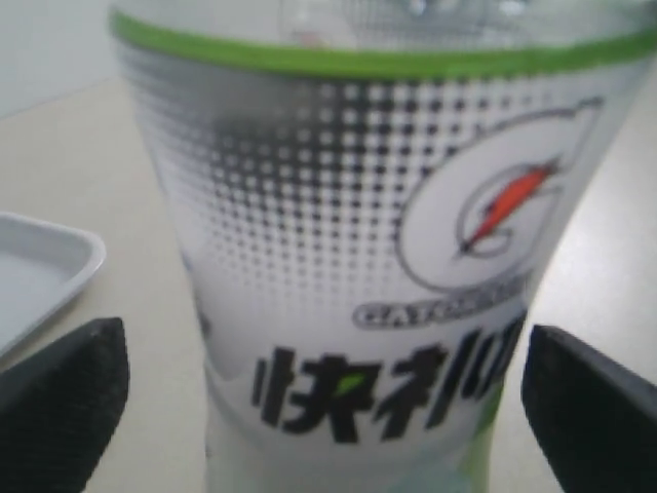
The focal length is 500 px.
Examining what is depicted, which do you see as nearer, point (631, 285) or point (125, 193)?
point (631, 285)

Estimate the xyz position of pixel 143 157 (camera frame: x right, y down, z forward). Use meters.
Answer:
(-0.129, -0.046, 0.357)

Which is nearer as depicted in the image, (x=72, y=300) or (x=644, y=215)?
(x=72, y=300)

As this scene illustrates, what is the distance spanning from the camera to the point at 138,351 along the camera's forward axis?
0.655 ft

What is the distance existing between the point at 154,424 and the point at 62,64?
407 millimetres

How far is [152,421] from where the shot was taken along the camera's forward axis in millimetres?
173

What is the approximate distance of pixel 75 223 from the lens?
28.0 cm

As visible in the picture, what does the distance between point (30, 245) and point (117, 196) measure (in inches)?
2.37

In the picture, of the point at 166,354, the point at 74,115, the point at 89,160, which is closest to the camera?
the point at 166,354

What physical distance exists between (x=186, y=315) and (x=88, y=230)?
9.5cm

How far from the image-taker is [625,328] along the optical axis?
0.215 m

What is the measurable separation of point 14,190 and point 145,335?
169mm

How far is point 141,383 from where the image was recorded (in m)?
0.186

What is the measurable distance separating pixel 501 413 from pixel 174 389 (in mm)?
116

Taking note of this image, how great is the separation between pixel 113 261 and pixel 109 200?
2.60 inches

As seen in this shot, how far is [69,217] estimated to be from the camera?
0.937 feet

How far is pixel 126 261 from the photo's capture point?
251 mm

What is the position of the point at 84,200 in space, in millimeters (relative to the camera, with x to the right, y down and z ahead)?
(-143, -14, 302)

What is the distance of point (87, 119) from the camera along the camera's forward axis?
0.417m

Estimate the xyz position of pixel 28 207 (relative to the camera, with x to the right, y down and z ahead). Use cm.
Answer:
(-17.2, -0.9, 29.4)

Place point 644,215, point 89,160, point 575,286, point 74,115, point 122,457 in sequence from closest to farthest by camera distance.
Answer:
point 122,457 → point 575,286 → point 644,215 → point 89,160 → point 74,115

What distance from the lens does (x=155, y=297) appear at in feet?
0.748

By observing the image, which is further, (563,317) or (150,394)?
(563,317)
